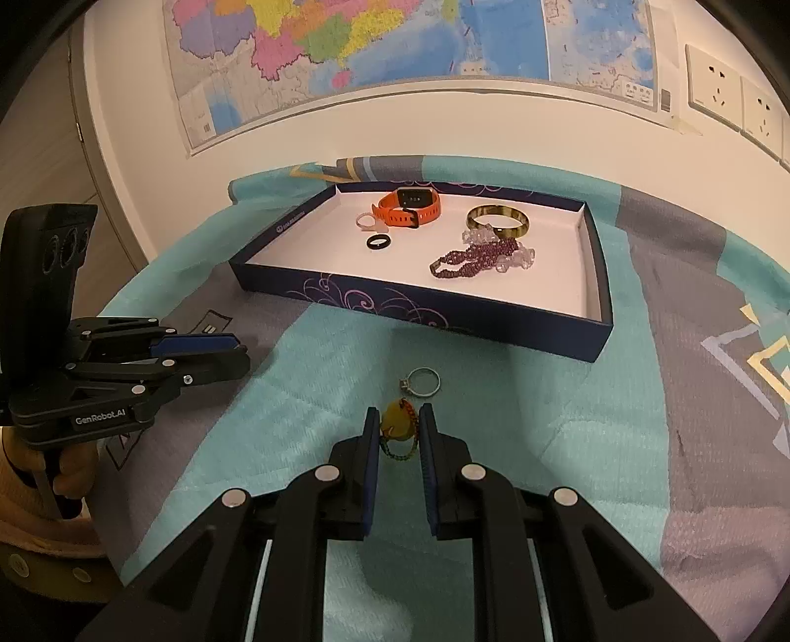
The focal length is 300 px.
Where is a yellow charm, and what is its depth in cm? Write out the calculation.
Pixel: (399, 422)
Edge pixels: (397, 440), (401, 398)
Size in pixels = √((401 - 397)² + (440 - 398)²) = 42 px
Real size ≈ 1.7 cm
Depth = focal length · real size / size in pixels = 300 · 1.7 / 42 = 12.1 cm
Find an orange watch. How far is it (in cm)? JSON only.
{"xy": [390, 210], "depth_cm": 27.8}
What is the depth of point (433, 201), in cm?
30.0
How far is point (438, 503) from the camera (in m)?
0.071
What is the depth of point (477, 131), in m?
0.300
